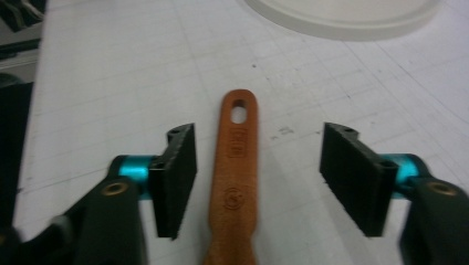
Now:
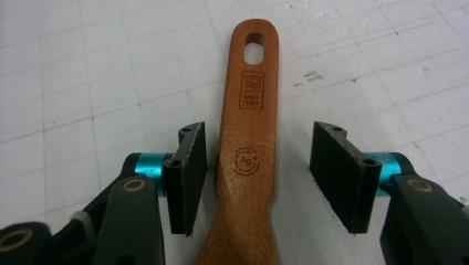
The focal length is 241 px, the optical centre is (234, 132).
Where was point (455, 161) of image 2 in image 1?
hidden
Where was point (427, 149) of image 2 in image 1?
hidden
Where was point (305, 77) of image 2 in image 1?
[280, 132]
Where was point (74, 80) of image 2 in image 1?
[96, 138]
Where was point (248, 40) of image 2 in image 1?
[234, 105]
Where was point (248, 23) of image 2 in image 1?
[234, 92]
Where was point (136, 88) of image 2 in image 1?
[146, 144]
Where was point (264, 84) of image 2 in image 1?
[247, 138]
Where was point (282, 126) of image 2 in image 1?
[263, 170]
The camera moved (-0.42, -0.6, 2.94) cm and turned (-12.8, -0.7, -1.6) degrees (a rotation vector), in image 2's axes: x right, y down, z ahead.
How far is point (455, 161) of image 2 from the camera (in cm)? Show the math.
Same point in image 1: hidden, so can't triangulate
Depth ≈ 10.6 cm
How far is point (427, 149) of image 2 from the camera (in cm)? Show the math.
Same point in image 1: hidden, so can't triangulate
Depth ≈ 10.8 cm
